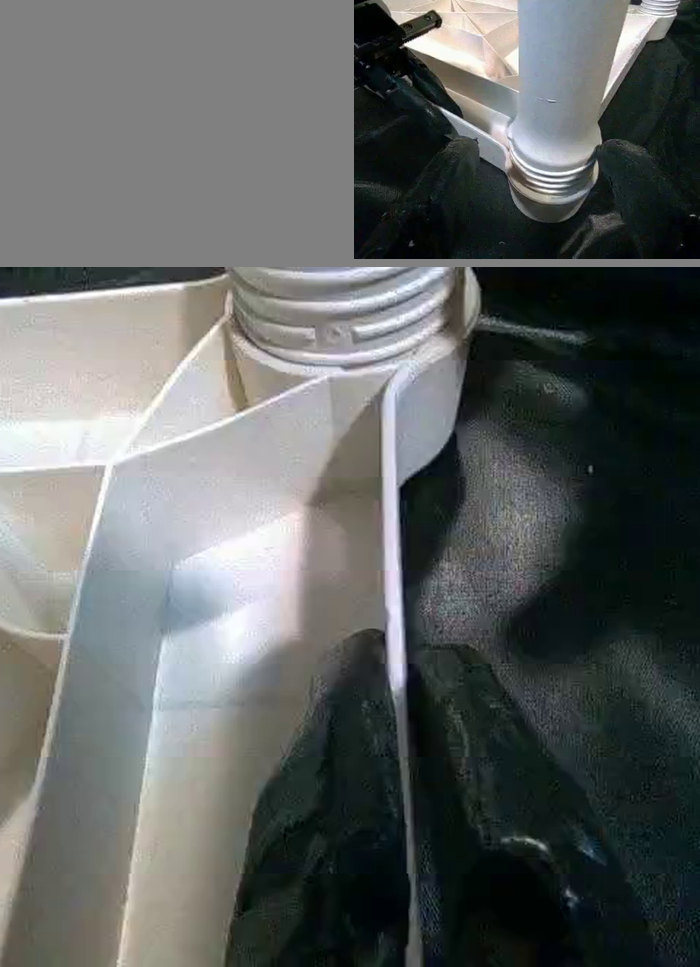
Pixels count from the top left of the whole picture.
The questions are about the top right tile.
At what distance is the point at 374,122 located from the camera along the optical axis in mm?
195

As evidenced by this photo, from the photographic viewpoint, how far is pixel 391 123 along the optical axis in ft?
0.640

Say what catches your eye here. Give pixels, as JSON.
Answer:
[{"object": "corner socket", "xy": [544, 202]}]

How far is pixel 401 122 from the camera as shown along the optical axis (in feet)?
0.643

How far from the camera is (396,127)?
191 mm
